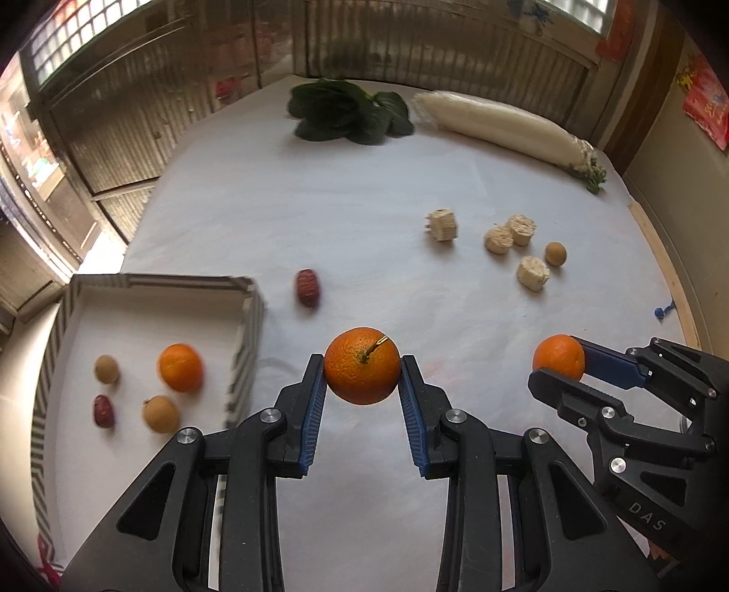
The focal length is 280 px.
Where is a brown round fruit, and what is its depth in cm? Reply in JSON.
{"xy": [160, 414], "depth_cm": 13.6}
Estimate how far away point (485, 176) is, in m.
0.298
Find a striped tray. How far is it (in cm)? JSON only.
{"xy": [178, 286], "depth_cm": 18.1}
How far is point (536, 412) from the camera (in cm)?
16.9
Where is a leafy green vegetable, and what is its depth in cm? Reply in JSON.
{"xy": [335, 109], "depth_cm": 31.1}
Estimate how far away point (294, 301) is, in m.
0.206
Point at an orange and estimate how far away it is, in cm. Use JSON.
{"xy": [360, 360], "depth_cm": 10.2}
